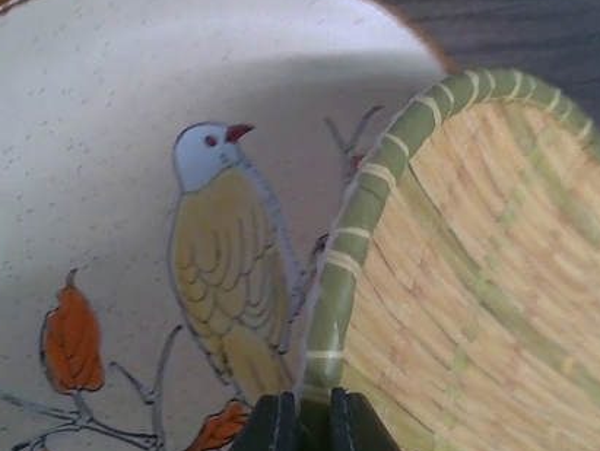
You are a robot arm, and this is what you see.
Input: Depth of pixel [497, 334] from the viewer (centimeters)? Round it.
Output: Close to 16 centimeters.
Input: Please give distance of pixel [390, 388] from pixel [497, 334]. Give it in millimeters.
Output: About 40 millimeters apart.
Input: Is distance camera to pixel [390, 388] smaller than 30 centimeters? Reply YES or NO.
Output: YES
